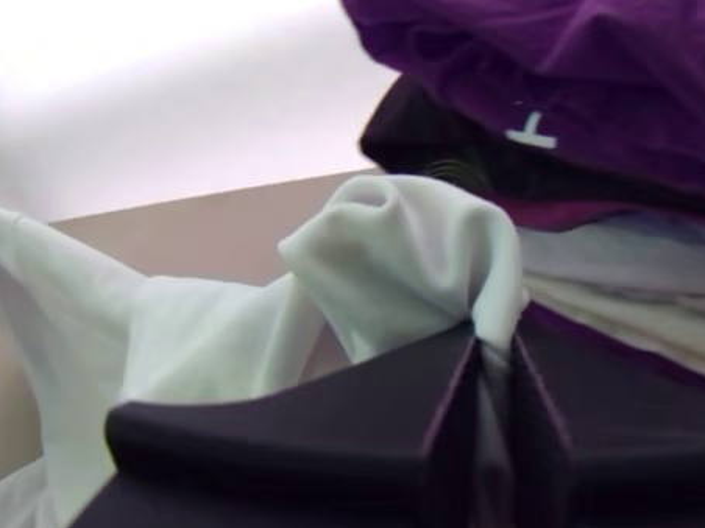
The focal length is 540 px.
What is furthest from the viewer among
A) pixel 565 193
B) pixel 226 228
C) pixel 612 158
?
pixel 226 228

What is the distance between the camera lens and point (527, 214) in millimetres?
264

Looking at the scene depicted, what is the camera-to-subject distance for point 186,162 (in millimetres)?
663

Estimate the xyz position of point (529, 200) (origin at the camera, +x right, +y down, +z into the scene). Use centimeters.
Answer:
(8.9, -3.2, 25.9)

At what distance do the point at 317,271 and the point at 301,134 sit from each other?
0.505m

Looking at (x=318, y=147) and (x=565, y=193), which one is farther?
(x=318, y=147)

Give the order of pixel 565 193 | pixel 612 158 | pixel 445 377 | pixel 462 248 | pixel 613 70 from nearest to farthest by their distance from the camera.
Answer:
pixel 445 377
pixel 462 248
pixel 613 70
pixel 612 158
pixel 565 193

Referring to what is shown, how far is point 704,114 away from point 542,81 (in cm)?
7.9

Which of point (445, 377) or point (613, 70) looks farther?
point (613, 70)

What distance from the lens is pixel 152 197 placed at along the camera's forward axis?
28.42 inches

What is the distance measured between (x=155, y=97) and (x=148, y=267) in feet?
0.697

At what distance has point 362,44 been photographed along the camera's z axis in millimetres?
290

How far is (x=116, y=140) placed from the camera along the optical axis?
664 mm

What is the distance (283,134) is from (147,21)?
0.688 feet

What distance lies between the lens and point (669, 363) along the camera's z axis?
0.717 feet

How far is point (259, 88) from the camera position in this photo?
0.563 m

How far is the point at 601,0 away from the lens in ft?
0.484

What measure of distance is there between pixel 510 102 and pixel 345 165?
0.339 m

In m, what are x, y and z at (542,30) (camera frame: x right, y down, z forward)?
(0.070, -0.091, 0.183)

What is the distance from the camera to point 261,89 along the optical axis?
0.565 m

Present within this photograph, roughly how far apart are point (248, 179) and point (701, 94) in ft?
1.895

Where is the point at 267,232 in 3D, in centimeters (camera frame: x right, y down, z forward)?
(-7.9, -2.7, 49.4)

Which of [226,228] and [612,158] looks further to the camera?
[226,228]
